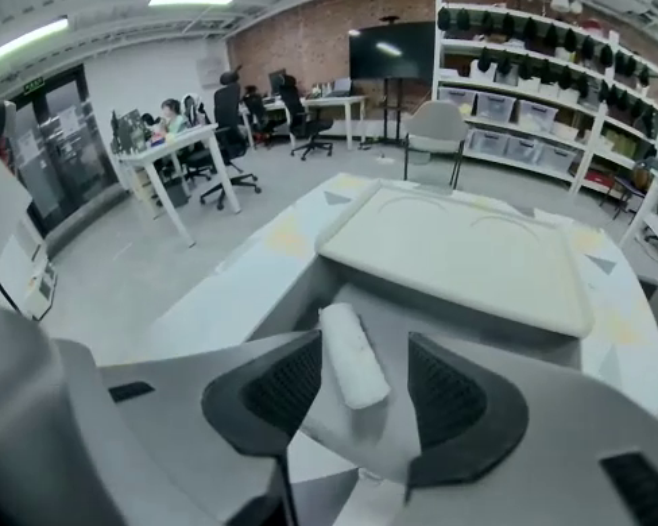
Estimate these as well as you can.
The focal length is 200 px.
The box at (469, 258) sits 0.16 metres from the camera.
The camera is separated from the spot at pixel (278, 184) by 2.13 metres.
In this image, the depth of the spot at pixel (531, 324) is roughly 0.11 metres.
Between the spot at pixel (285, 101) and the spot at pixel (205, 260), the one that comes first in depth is the spot at pixel (205, 260).
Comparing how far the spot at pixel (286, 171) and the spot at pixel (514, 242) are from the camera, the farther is the spot at pixel (286, 171).
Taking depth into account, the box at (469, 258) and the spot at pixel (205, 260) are 1.57 metres apart.
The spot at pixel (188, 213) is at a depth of 1.91 metres.
